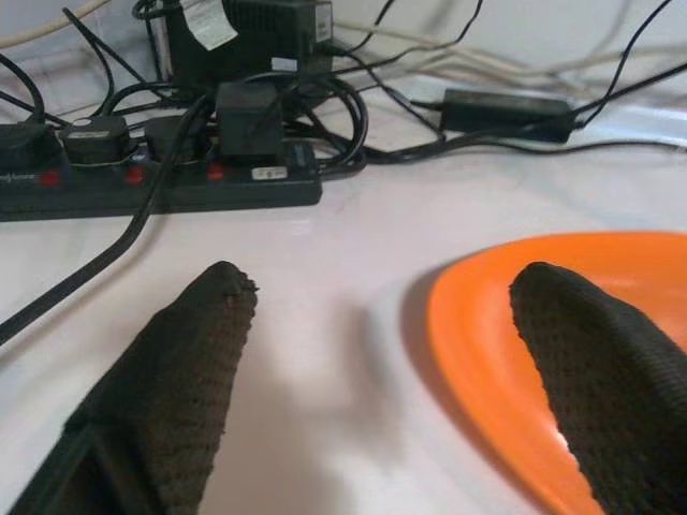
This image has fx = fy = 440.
In the depth comparison of pixel (597, 377) and pixel (85, 167), the closer one is pixel (597, 377).
The depth at pixel (400, 428) is 184 mm.
The depth at pixel (414, 421) is 186 mm.
